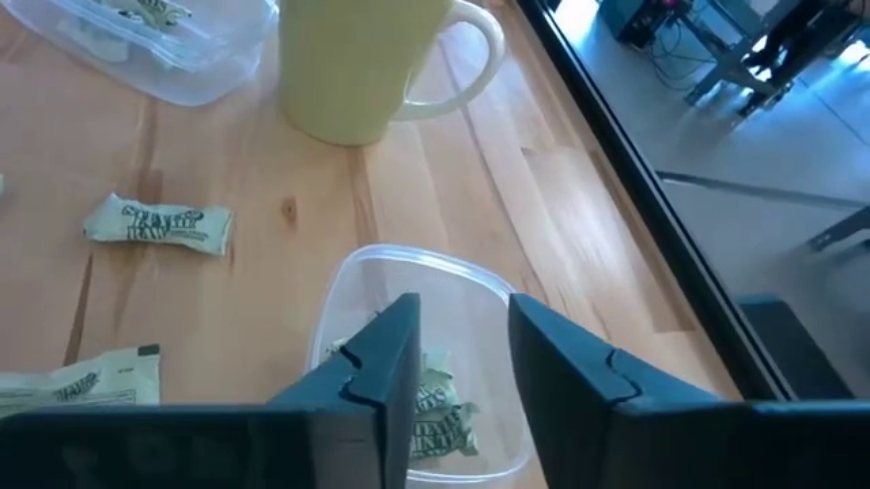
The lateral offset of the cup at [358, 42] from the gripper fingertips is 4.9 centimeters to the left.
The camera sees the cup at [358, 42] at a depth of 22.6 centimeters.
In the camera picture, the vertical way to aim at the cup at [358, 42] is up.
